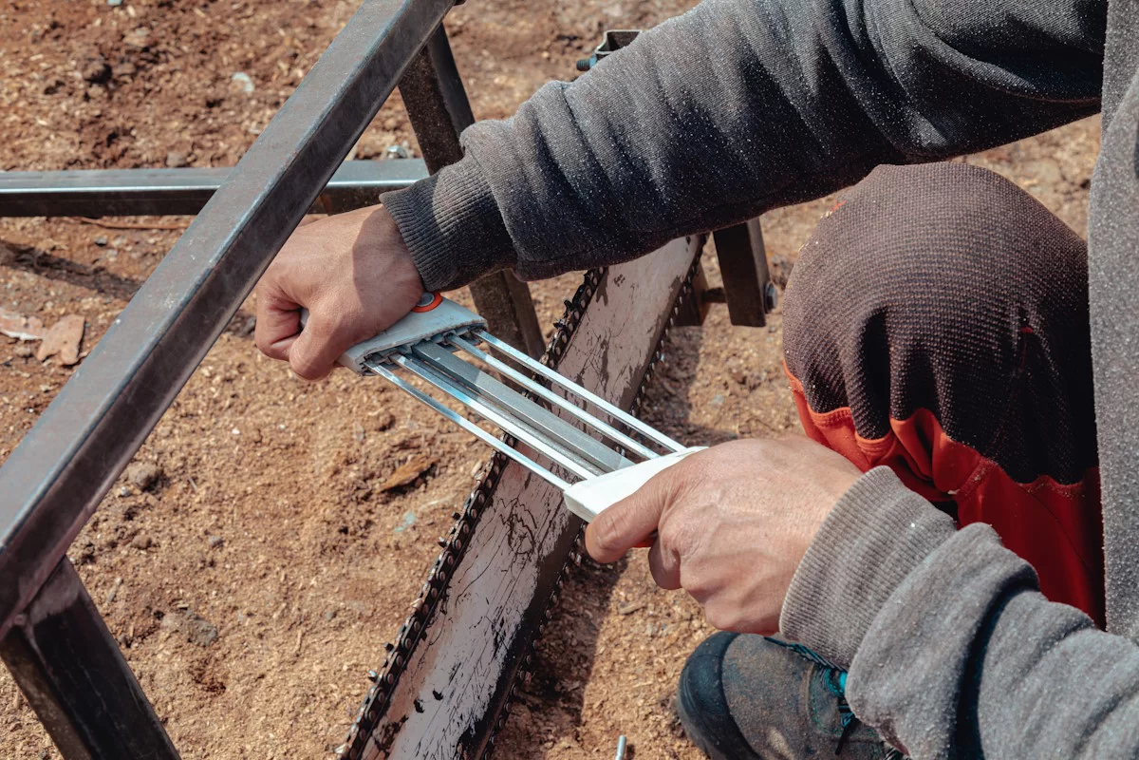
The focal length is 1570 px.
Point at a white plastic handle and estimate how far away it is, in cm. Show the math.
Position in the image: (616, 484)
Edge pixels: (569, 507), (704, 446)
Size in the image = √((704 − 569)² + (507 − 446)²) = 148 px
Actual size ≈ 7.4 cm
Distance from the camera = focal length × actual size / size in the image = 1570 × 7.4 / 148 = 78.5 cm
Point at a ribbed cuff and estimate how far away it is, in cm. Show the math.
Position in the image: (859, 563)
Edge pixels: (802, 643), (909, 490)
Size in the image = √((909 − 802)² + (643 − 490)²) = 187 px
Actual size ≈ 8.3 cm
Distance from the camera = focal length × actual size / size in the image = 1570 × 8.3 / 187 = 69.7 cm
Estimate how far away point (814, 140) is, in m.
0.873
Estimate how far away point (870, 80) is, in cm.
85.0
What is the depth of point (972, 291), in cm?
80.6
